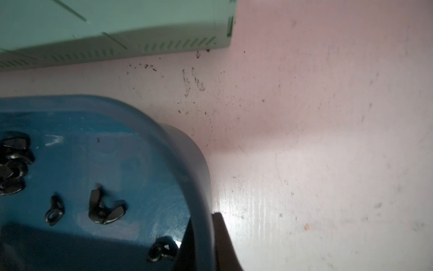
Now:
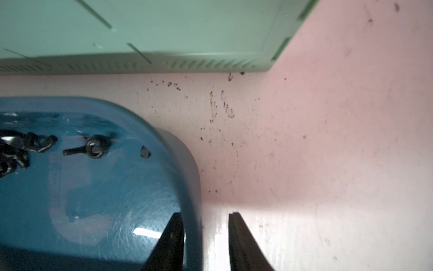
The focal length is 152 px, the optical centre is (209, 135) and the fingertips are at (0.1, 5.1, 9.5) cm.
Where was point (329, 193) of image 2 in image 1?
[285, 144]
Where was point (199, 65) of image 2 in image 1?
[169, 47]
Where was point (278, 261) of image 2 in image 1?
[250, 202]
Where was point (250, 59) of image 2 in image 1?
[210, 37]
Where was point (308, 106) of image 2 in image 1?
[265, 74]
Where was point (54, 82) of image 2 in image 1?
[41, 74]
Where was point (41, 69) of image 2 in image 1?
[27, 63]
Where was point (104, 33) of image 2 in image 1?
[80, 25]
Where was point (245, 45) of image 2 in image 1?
[200, 26]
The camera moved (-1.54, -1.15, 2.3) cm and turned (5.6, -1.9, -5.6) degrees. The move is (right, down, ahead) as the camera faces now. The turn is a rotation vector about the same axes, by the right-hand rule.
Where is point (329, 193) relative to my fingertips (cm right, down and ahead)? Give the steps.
Match in image 1: (285, 144)
Lens distortion: small
Without the rotation = (285, 144) rotated by (-5.6, 1.9, 5.6) degrees = (290, 167)
Shift in x = 290 - 329 = -39 px
Pixels from centre = 290 - 209 = 81 px
Depth = (focal length * move right - pixels from centre * move ahead) / shift = (152 * (-1.54) - 81 * 2.3) / (-39) = (-234.08 - 186.3) / (-39) = -420.38 / (-39) = 10.8 cm
Right of the camera ~ 8.6 cm
Down from the camera ~ 3.9 cm
Offset = (right, down, depth) - fingertips = (8.6, 3.9, 10.8) - (0.1, 5.1, 9.5) = (8.5, -1.2, 1.3) cm
Between the fingers? no
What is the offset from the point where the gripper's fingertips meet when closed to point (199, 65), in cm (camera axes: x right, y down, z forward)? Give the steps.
Match in image 1: (169, 47)
Lens distortion: small, but non-square pixels can throw off triangulation
Estimated depth ~ 10.5 cm
Right of the camera ~ -0.6 cm
Down from the camera ~ -4.5 cm
Offset = (right, down, depth) - fingertips = (-0.6, -4.5, 10.5) - (0.1, 5.1, 9.5) = (-0.7, -9.6, 1.0) cm
Between the fingers? no
